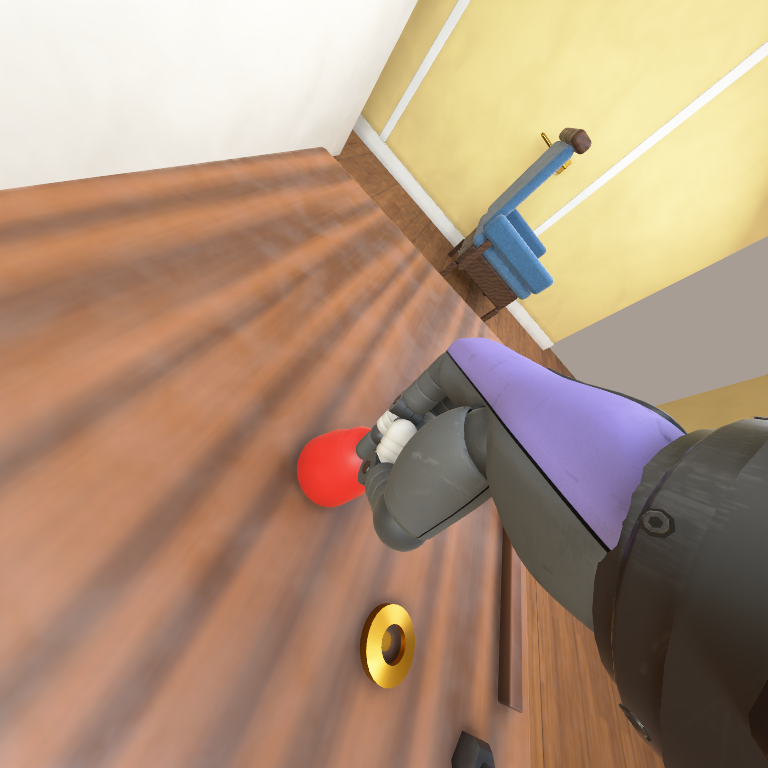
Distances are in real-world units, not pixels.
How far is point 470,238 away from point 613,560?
3048 millimetres

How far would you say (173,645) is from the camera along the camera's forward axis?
0.458 ft

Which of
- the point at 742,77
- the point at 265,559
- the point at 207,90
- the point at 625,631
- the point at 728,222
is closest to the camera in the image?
the point at 625,631

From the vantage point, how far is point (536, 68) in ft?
7.419

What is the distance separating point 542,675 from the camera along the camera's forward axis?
138.5 cm

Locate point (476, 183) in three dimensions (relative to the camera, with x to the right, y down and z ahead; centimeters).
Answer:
(96.0, -208.2, 287.1)

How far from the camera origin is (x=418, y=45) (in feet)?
7.831

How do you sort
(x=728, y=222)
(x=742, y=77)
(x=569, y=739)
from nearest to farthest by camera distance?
(x=569, y=739), (x=742, y=77), (x=728, y=222)

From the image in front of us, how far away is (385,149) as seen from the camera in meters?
2.901

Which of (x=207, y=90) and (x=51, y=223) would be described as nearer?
(x=51, y=223)

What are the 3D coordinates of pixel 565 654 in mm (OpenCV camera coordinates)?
(1017, 1516, 1550)

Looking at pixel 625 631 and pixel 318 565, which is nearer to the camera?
pixel 625 631

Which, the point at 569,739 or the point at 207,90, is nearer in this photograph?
the point at 207,90

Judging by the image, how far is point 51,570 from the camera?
12.7cm

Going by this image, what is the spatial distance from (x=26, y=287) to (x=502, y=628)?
17.69 inches

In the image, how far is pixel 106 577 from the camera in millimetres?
136

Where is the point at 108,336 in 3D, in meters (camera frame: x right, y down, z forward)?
(-0.176, -0.030, 0.176)

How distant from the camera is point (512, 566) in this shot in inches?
11.79

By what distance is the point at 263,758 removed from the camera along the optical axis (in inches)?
5.60

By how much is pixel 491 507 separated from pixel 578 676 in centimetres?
212.9

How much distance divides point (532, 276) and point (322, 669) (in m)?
2.654

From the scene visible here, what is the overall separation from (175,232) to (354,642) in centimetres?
34.6

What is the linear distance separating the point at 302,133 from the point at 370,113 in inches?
62.19
